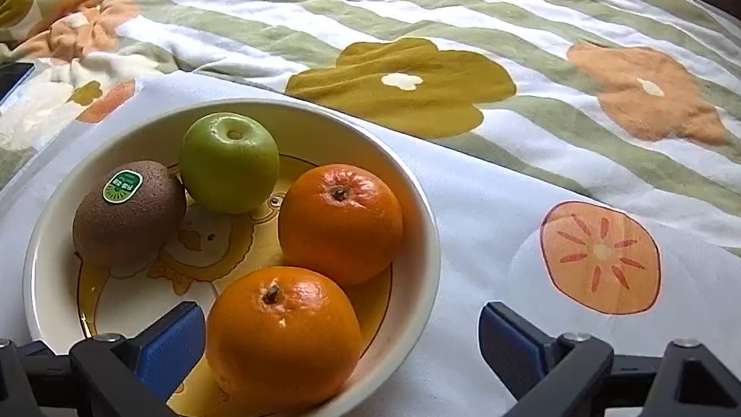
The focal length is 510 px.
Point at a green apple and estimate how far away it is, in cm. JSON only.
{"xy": [227, 152], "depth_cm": 24.4}
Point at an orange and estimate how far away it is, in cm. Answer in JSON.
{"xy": [340, 221], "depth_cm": 22.0}
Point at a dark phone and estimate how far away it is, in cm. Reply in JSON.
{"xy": [8, 76], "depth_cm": 69.5}
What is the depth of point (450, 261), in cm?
26.4
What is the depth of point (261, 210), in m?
0.275
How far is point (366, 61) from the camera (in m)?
0.723
